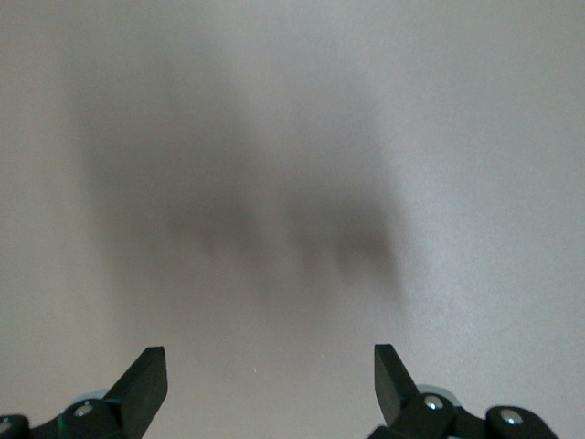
Please determine how far apart point column 204, row 365 and point column 166, row 353 are. Measure in centimeters.
Around 3.4 cm, point to point.

Point column 166, row 353 further away than point column 525, row 66? (Y/N)
Y

Camera-to-point column 367, row 369 range? Measure in centimeters.
The camera is 24.7 cm from point column 367, row 369.

What's the range from the camera to point column 135, row 412? Measure in centimeters.
That's 12.0 cm.

Which lies at a shorter distance from the camera: point column 204, row 365 or point column 477, row 73?
It looks like point column 477, row 73 is nearer.

